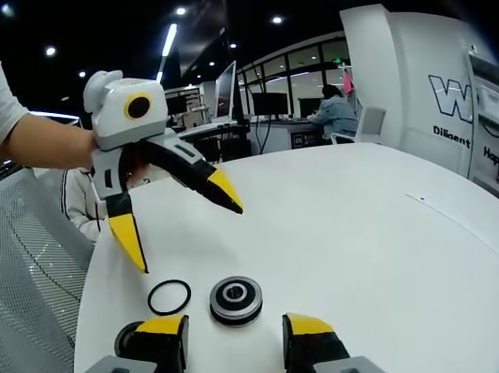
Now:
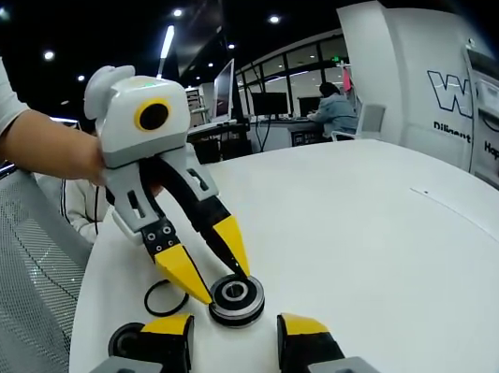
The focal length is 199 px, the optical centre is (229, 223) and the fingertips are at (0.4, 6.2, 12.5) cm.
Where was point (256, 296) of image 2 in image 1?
[255, 298]
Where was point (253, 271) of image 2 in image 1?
[252, 274]
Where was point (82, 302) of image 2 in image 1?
[86, 302]
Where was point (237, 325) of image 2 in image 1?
[236, 324]
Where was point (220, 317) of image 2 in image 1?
[220, 317]
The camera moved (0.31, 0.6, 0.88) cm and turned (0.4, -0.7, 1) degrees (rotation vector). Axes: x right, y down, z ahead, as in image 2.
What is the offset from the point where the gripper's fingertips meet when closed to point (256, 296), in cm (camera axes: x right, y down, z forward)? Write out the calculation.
Same point in image 1: (255, 298)
Lens distortion: small
Corrected for the turn = (255, 298) rotated by (-0.4, 0.7, -1) degrees = (259, 299)
Parallax in x = 259 − 256 = 3 px, too small to triangulate
Depth ≈ 13.8 cm
Right of the camera ≈ 2.0 cm
Down from the camera ≈ 5.4 cm
Offset = (right, down, depth) − fingertips = (2.0, 5.4, 13.8) − (0.4, 6.2, 12.5) = (1.6, -0.8, 1.3) cm
Between the fingers? maybe
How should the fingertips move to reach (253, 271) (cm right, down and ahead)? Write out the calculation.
Same point in image 1: (252, 274)
Lens distortion: small
Corrected for the turn = (252, 274) rotated by (-0.4, 0.7, -1) degrees = (255, 275)
Parallax in y = 275 − 271 = 4 px, too small to triangulate
Depth ≈ 18.4 cm
Right of the camera = (x − centre x) × depth ÷ focal length = (253 − 229) × 18.4 ÷ 199 = 2.2 cm
Down from the camera = (y − centre y) × depth ÷ focal length = (271 − 223) × 18.4 ÷ 199 = 4.4 cm
Offset = (right, down, depth) − fingertips = (2.2, 4.4, 18.4) − (0.4, 6.2, 12.5) = (1.8, -1.8, 5.9) cm
Between the fingers? no
